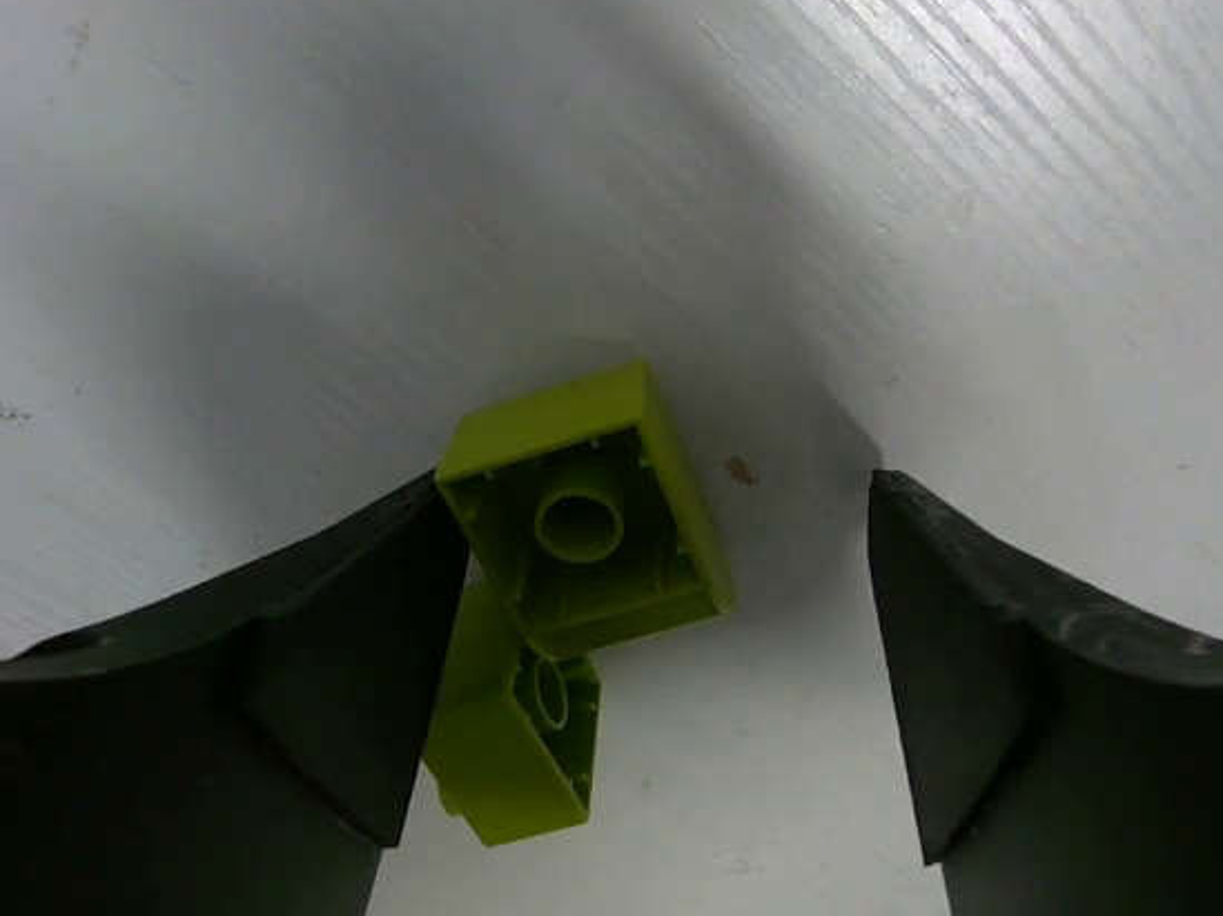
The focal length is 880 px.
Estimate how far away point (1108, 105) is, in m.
0.127
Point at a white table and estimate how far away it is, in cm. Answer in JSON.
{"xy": [1003, 181], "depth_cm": 13.1}
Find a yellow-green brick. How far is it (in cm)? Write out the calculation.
Pixel: (584, 511)
Opposite edges: (539, 396), (621, 641)
Size in pixels = √((621 − 539)² + (641 − 396)²) = 258 px
Actual size ≈ 4.2 cm
Distance = focal length × actual size / size in pixels = 880 × 4.2 / 258 = 14.3 cm
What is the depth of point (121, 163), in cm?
12.6
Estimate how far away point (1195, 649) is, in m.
0.073
